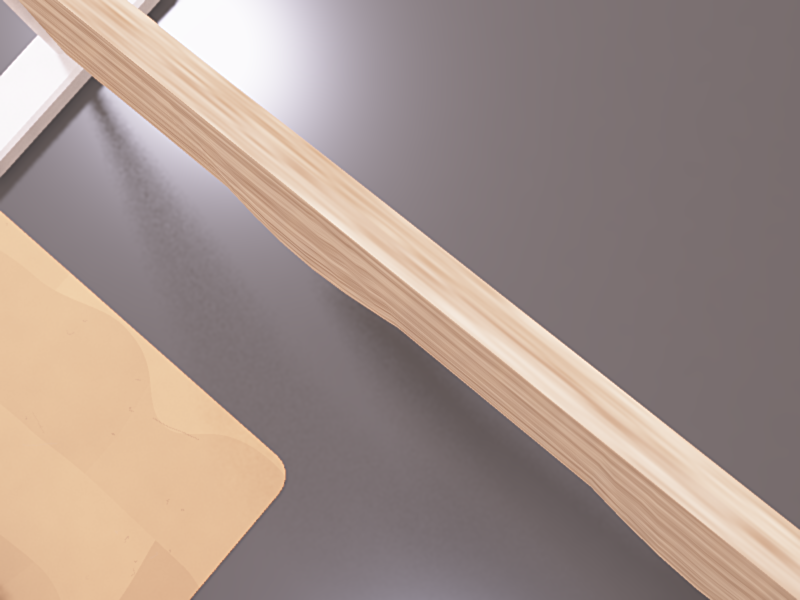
How far is it from the surface at (363, 224) over to the surface at (15, 361)? 32.0 centimetres
What depth does the camera see the surface at (363, 224) at? 31.1 centimetres
Depth of the surface at (55, 500) from the viewer? 56.5 centimetres
Report the depth value at the surface at (609, 134). 55.7 centimetres
The surface at (181, 55) vs the surface at (15, 361), which is nearer the lens? the surface at (181, 55)
I wonder if the surface at (26, 15) is further away from the camera than the surface at (536, 436). yes
what's the real distance the surface at (609, 134) to the surface at (181, 55) 26.2 centimetres
